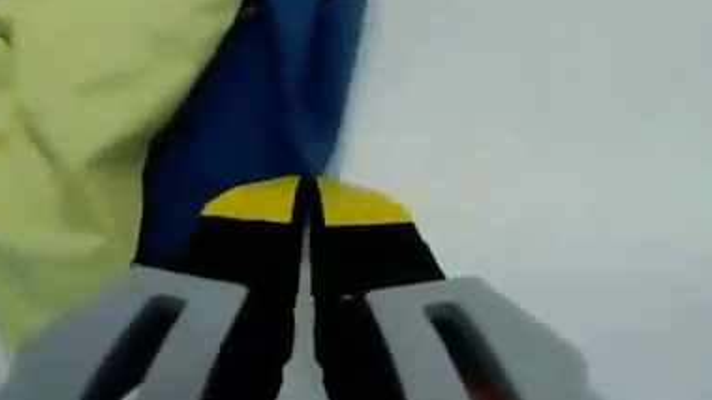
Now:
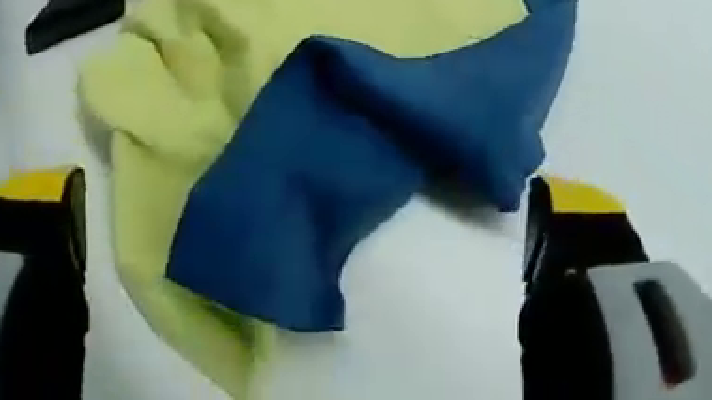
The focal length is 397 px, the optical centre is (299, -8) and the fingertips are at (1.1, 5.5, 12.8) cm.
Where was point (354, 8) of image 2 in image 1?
out of view
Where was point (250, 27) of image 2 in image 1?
[29, 16]
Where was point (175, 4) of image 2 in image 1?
out of view
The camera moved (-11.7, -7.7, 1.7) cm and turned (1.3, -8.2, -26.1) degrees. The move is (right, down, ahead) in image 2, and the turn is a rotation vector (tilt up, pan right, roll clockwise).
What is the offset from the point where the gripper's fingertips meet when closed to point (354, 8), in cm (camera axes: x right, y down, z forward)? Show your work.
Match in image 1: out of view, so can't triangulate
Depth ≈ 28.2 cm
Right of the camera = (x − centre x) × depth ÷ focal length = (354 − 299) × 28.2 ÷ 397 = 3.9 cm
Down from the camera = (y − centre y) × depth ÷ focal length = (8 − (-8)) × 28.2 ÷ 397 = 1.1 cm
From the fingertips = (right, down, depth) − fingertips = (3.9, 1.1, 28.2) − (1.1, 5.5, 12.8) = (2.8, -4.4, 15.4) cm
Would the fingertips close on that exact spot? no
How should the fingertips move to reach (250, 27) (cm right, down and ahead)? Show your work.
Match in image 1: (29, 16)
Lens distortion: too large to triangulate
Depth ≈ 22.6 cm
Right of the camera = (x − centre x) × depth ÷ focal length = (250 − 299) × 22.6 ÷ 397 = -2.8 cm
Down from the camera = (y − centre y) × depth ÷ focal length = (27 − (-8)) × 22.6 ÷ 397 = 2.0 cm
From the fingertips = (right, down, depth) − fingertips = (-2.8, 2.0, 22.6) − (1.1, 5.5, 12.8) = (-3.9, -3.5, 9.8) cm
Would the fingertips close on that exact spot? no
